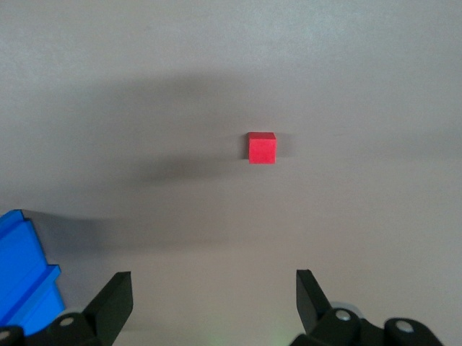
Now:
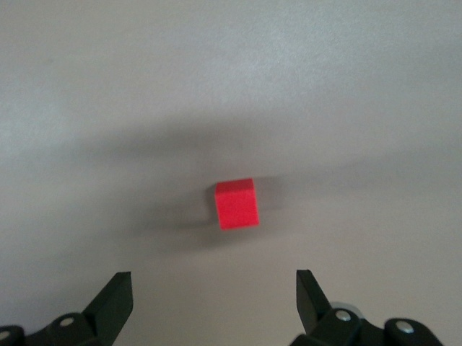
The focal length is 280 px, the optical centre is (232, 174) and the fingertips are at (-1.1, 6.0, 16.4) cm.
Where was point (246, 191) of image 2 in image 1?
[270, 141]
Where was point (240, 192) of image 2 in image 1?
[265, 141]
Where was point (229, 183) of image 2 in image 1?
[257, 133]
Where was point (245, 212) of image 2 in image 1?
[267, 154]
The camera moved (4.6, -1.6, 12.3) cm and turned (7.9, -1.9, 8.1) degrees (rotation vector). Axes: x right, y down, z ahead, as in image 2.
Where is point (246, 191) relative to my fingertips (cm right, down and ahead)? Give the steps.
Same point in image 1: (270, 141)
Lens distortion: small
With the camera's turn undone = (270, 141) rotated by (-7.9, 1.9, -8.1) degrees = (277, 174)
Parallax in x = 277 − 246 = 31 px
Pixels from centre = 277 − 232 = 45 px
Depth = (focal length × move right − pixels from centre × move ahead) ÷ parallax = (280 × 4.6 − 45 × 12.3) ÷ 31 = (1288 − 553.5) ÷ 31 = 734.5 ÷ 31 = 23.7 cm
Right of the camera = (x − centre x) × depth ÷ focal length = (246 − 232) × 23.7 ÷ 280 = 1.2 cm
Down from the camera = (y − centre y) × depth ÷ focal length = (191 − 174) × 23.7 ÷ 280 = 1.4 cm
Offset = (right, down, depth) − fingertips = (1.2, 1.4, 23.7) − (-1.1, 6.0, 16.4) = (2.3, -4.6, 7.3) cm
Between the fingers? no
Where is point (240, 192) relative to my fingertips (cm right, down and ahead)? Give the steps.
Same point in image 1: (265, 141)
Lens distortion: small
With the camera's turn undone = (265, 141) rotated by (-7.9, 1.9, -8.1) degrees = (272, 175)
Parallax in x = 272 − 240 = 32 px
Pixels from centre = 272 − 232 = 40 px
Depth = (focal length × move right − pixels from centre × move ahead) ÷ parallax = (280 × 4.6 − 40 × 12.3) ÷ 32 = (1288 − 492) ÷ 32 = 796 ÷ 32 = 24.9 cm
Right of the camera = (x − centre x) × depth ÷ focal length = (240 − 232) × 24.9 ÷ 280 = 0.7 cm
Down from the camera = (y − centre y) × depth ÷ focal length = (192 − 174) × 24.9 ÷ 280 = 1.6 cm
Offset = (right, down, depth) − fingertips = (0.7, 1.6, 24.9) − (-1.1, 6.0, 16.4) = (1.8, -4.4, 8.5) cm
Between the fingers? no
